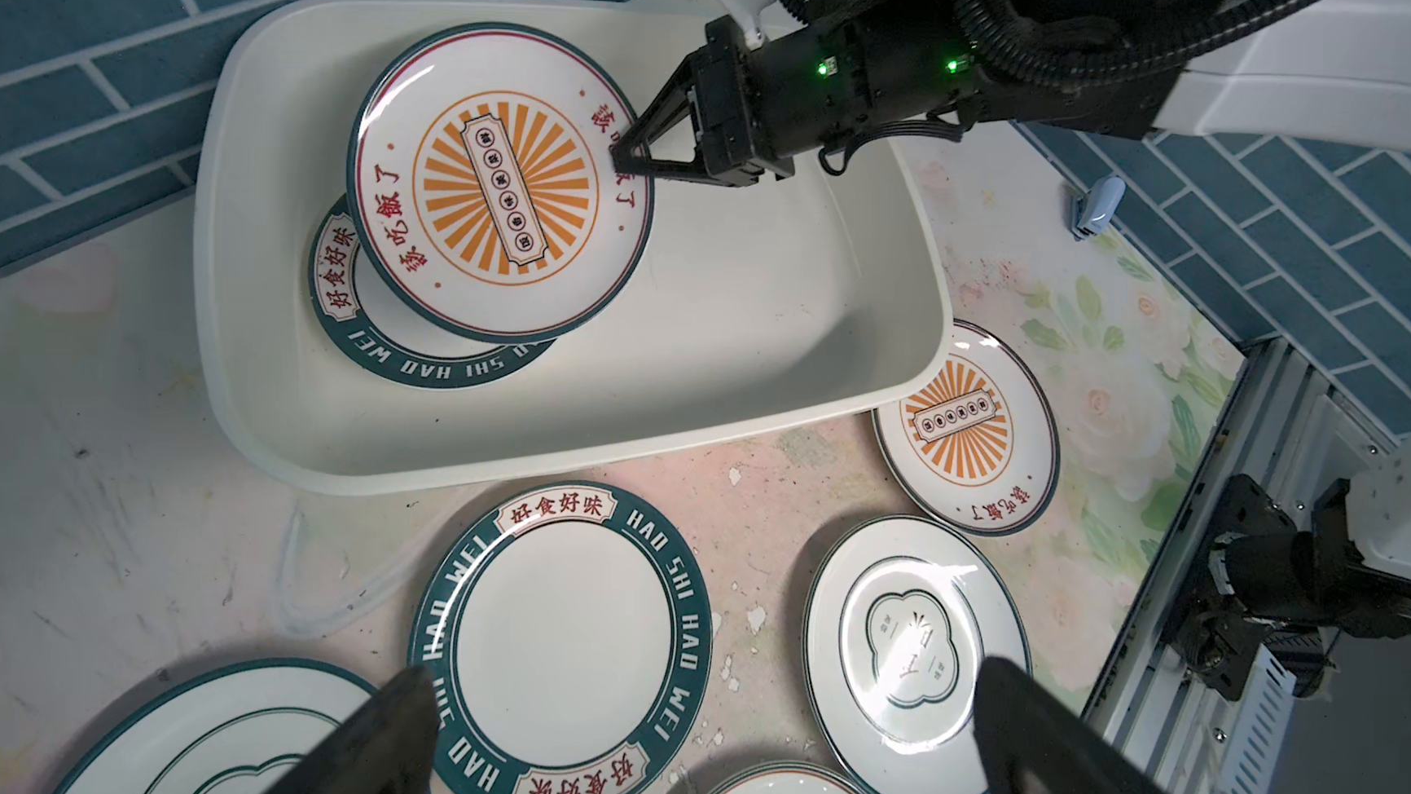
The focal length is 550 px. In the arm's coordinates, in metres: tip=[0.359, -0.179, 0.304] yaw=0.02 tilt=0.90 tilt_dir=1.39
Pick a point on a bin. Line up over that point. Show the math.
Bin: pixel (747, 341)
Spot straight below the gripper: (587, 644)
Gap right in the picture: about 0.113 m
Gap up in the picture: about 0.208 m
Picture right, in the arm's axes = (cos(yaw), sin(yaw)) = (cos(0.02), sin(0.02)) = (1.000, 0.020)
Picture up, in the arm's axes = (-sin(yaw), cos(yaw)) = (-0.020, 1.000)
Move = gap right * picture right + gap up * picture up = 0.113 * (1.000, 0.020) + 0.208 * (-0.020, 1.000) = (0.109, 0.210) m
New position = tip + move = (0.359, -0.179) + (0.109, 0.210) = (0.468, 0.031) m
Distance to move = sqrt(0.109^2 + 0.210^2) = 0.237 m
Lined up already (within 0.02 m)? 0.237 >= 0.02, so no
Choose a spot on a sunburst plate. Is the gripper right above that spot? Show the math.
Sunburst plate: pixel (498, 180)
Spot straight below the gripper: (587, 644)
Gap right in the picture: about -0.079 m
Gap up in the picture: about 0.246 m
Picture right, in the arm's axes = (cos(yaw), sin(yaw)) = (cos(0.02), sin(0.02)) = (1.000, 0.020)
Picture up, in the arm's axes = (-sin(yaw), cos(yaw)) = (-0.020, 1.000)
Move = gap right * picture right + gap up * picture up = -0.079 * (1.000, 0.020) + 0.246 * (-0.020, 1.000) = (-0.084, 0.244) m
New position = tip + move = (0.359, -0.179) + (-0.084, 0.244) = (0.275, 0.065) m
Distance to move = sqrt((-0.084)^2 + 0.244^2) = 0.258 m
Lined up (within 0.02 m)? 0.258 >= 0.02, so no
